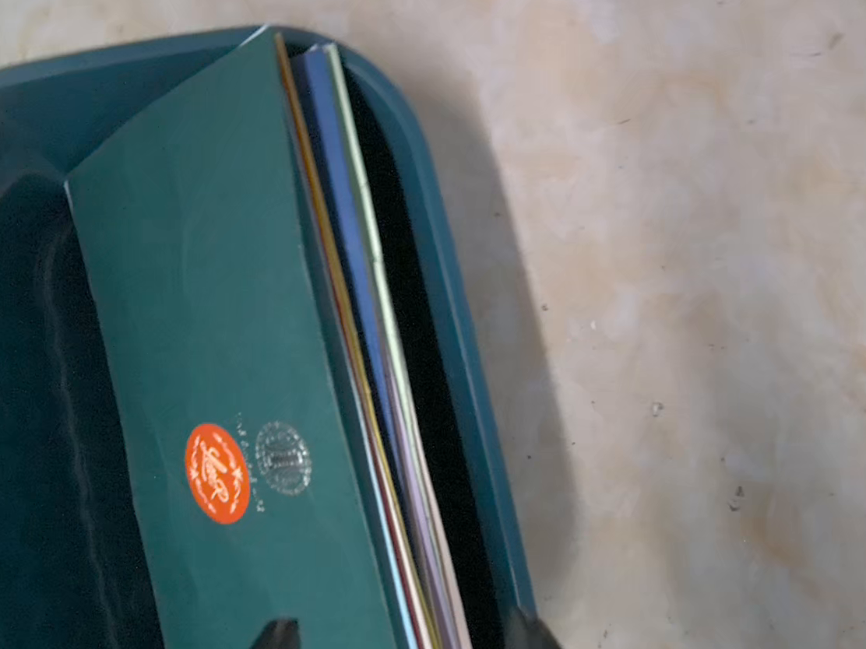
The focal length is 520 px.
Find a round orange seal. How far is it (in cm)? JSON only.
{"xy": [212, 454], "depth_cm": 16.2}
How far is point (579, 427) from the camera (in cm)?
23.4
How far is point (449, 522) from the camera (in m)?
0.167
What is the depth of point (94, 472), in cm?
20.6
